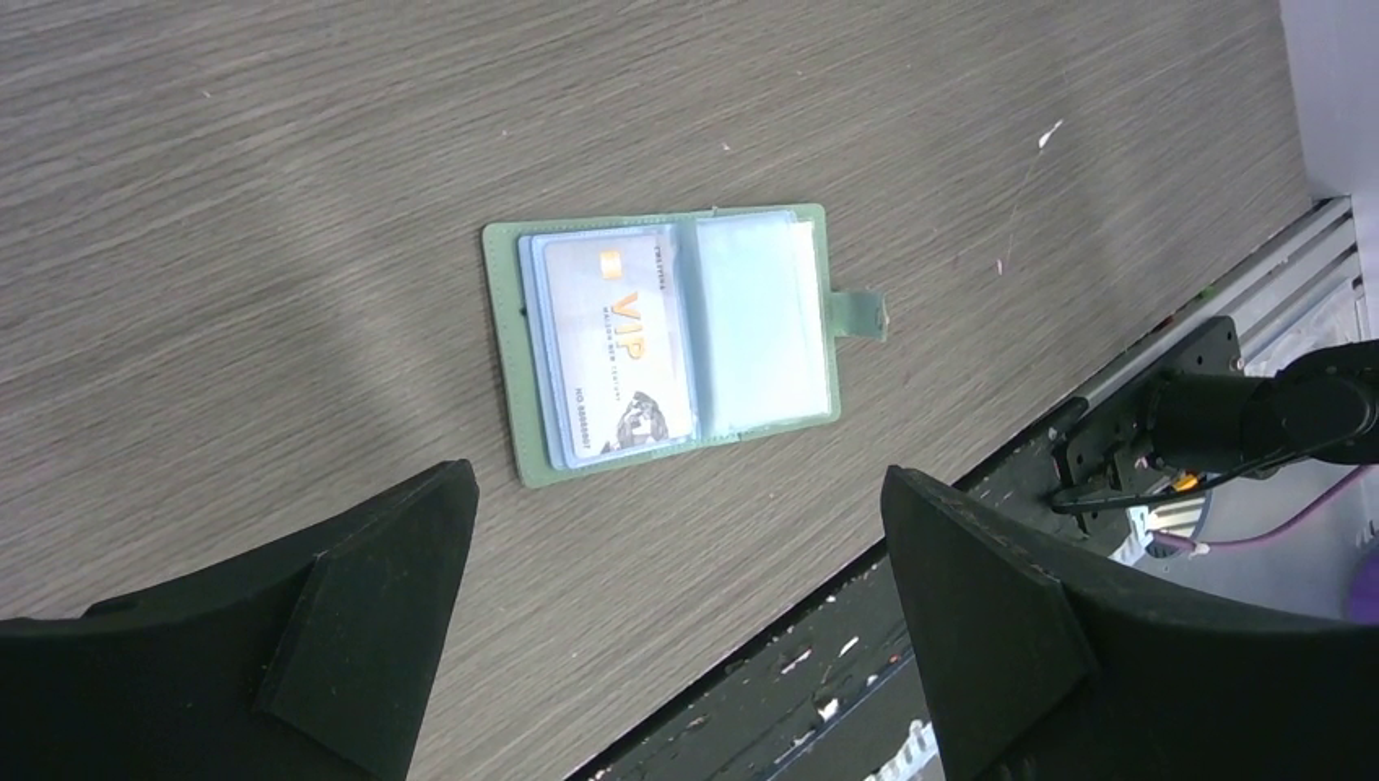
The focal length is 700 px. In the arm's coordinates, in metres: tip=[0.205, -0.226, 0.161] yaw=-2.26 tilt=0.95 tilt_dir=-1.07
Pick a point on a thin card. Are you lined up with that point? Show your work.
Thin card: at (625, 383)
Going straight down, the gripper lands at: (514, 433)
Gap right in the image ≈ 0.044 m
Gap up in the image ≈ 0.019 m
Image right, in the arm's axes = (cos(yaw), sin(yaw)) = (cos(-2.26), sin(-2.26)) = (-0.636, -0.772)
Image up, in the arm's axes = (-sin(yaw), cos(yaw)) = (0.772, -0.636)
Move = gap right * image right + gap up * image up = 0.044 * (-0.636, -0.772) + 0.019 * (0.772, -0.636) = (-0.013, -0.046) m
Target = tip + move = (0.205, -0.226) + (-0.013, -0.046) = (0.192, -0.272) m
Length of the move = sqrt((-0.013)^2 + (-0.046)^2) = 0.048 m
Lined up (within 0.02 m)? 0.048 >= 0.02, so no
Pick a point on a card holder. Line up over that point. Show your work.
Card holder: at (672, 318)
Going straight down, the gripper lands at: (514, 433)
Gap right in the image ≈ 0.065 m
Gap up in the image ≈ 0.047 m
Image right, in the arm's axes = (cos(yaw), sin(yaw)) = (cos(-2.26), sin(-2.26)) = (-0.636, -0.772)
Image up, in the arm's axes = (-sin(yaw), cos(yaw)) = (0.772, -0.636)
Move = gap right * image right + gap up * image up = 0.065 * (-0.636, -0.772) + 0.047 * (0.772, -0.636) = (-0.005, -0.080) m
Target = tip + move = (0.205, -0.226) + (-0.005, -0.080) = (0.200, -0.306) m
Length of the move = sqrt((-0.005)^2 + (-0.080)^2) = 0.080 m
Lined up before moving (within 0.02 m)? 0.080 >= 0.02, so no
